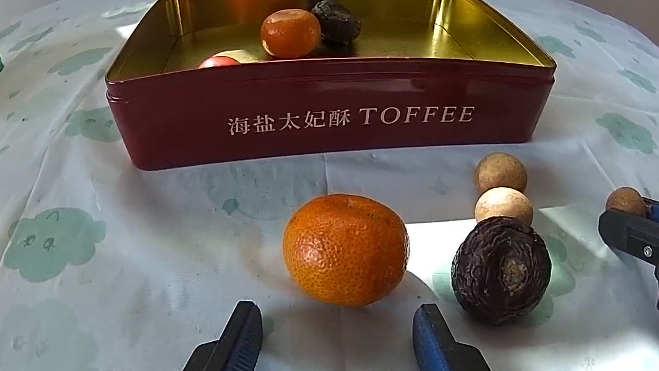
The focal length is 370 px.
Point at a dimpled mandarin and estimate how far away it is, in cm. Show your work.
Pixel: (345, 244)
Endpoints: (282, 250), (408, 250)
Size in the image = 408 - 282 = 126 px
Actual size ≈ 4.1 cm
Distance = focal length · actual size / size in the image = 370 · 4.1 / 126 = 12.0 cm
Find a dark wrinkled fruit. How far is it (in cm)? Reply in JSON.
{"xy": [501, 267], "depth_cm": 12.0}
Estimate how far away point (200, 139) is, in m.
0.165
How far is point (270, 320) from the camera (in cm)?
12.7
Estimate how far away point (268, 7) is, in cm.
28.2
